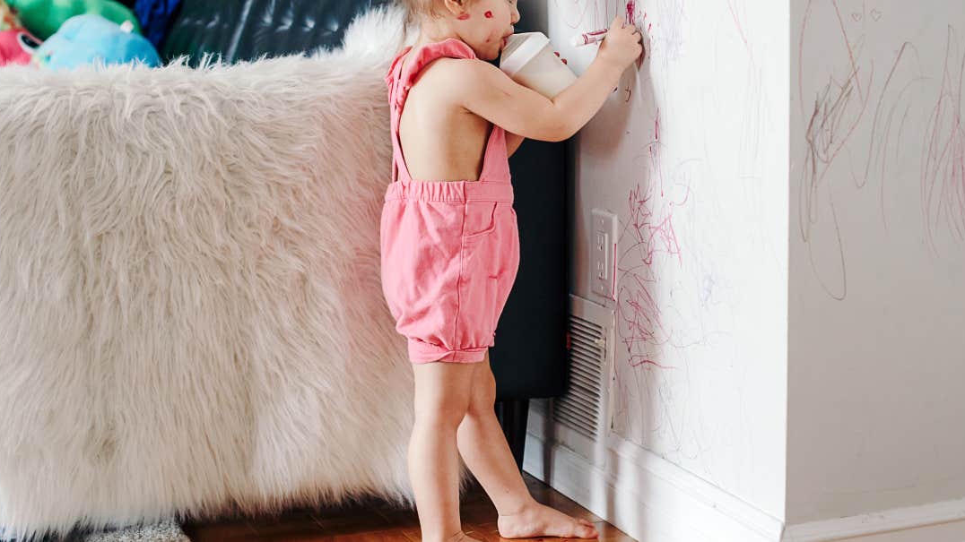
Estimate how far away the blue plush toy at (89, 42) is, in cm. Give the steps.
Endpoints: (33, 56), (158, 53)
True size ≈ 29.6 cm
Size in pixels = √((158 - 33)² + (56 - 53)²) = 125 px
Focal length ≈ 1110 px
Distance from the camera = focal length × true size / size in pixels = 1110 × 29.6 / 125 = 262.8 cm
